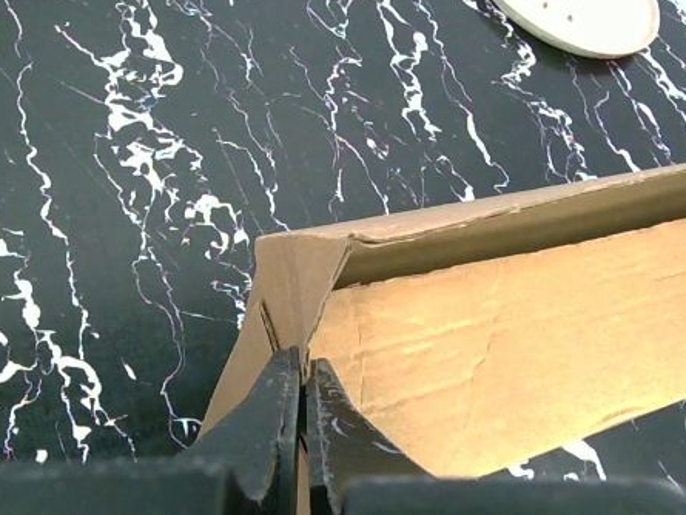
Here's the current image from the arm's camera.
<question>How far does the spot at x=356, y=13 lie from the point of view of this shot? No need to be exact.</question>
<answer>51 centimeters</answer>
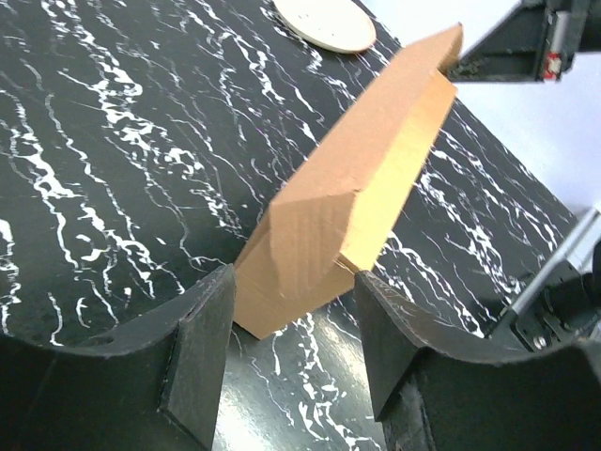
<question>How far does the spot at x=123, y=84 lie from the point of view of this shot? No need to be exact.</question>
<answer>45 centimeters</answer>
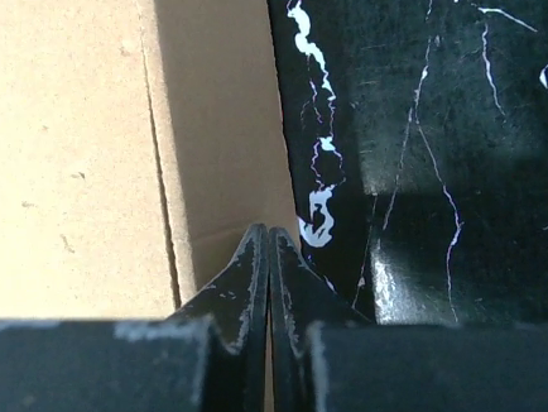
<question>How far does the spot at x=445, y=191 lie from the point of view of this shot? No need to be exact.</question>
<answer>15 centimeters</answer>
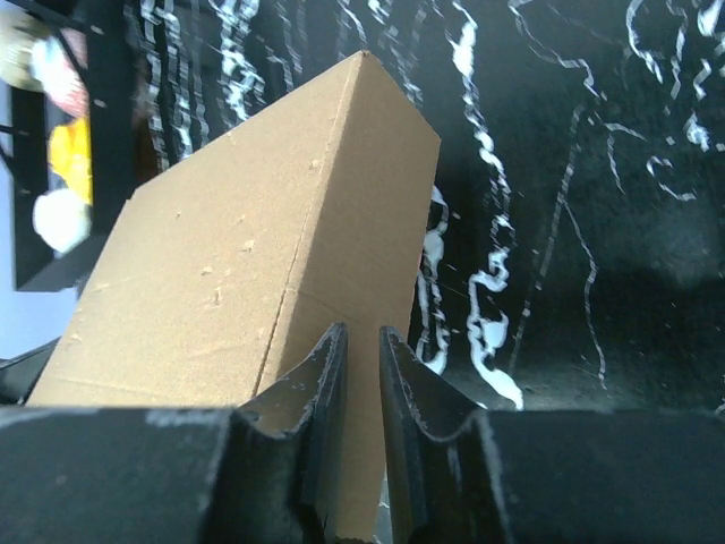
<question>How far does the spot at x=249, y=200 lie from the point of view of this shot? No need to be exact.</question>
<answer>20 centimeters</answer>
